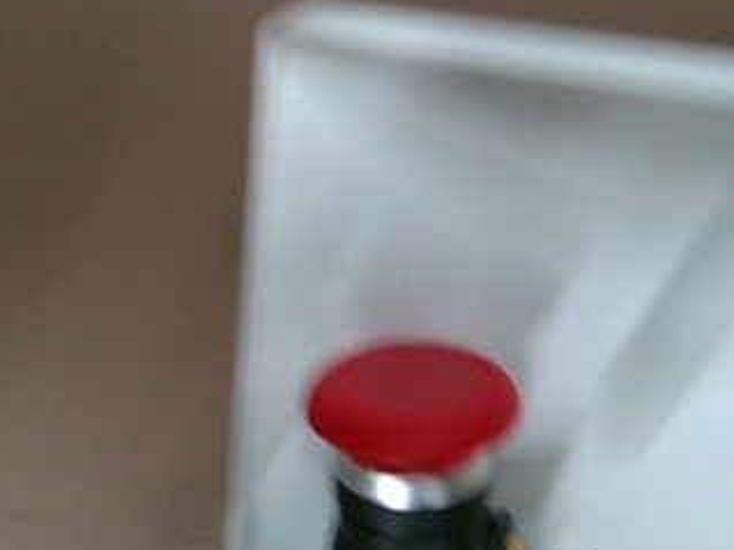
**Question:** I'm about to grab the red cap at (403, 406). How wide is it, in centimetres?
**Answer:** 5.3 cm

